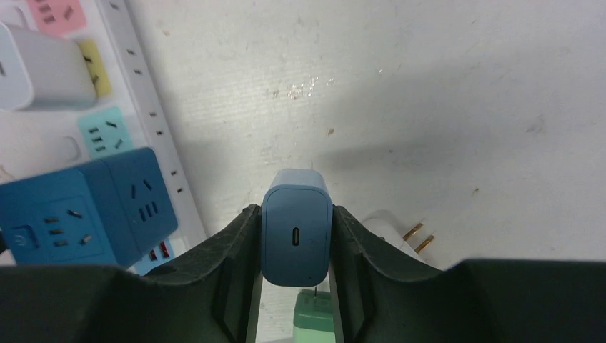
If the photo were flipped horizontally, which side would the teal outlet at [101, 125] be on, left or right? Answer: right
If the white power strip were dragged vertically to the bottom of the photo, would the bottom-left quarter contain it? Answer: yes
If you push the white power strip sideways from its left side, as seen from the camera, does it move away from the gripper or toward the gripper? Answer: toward the gripper
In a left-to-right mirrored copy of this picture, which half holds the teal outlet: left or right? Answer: right
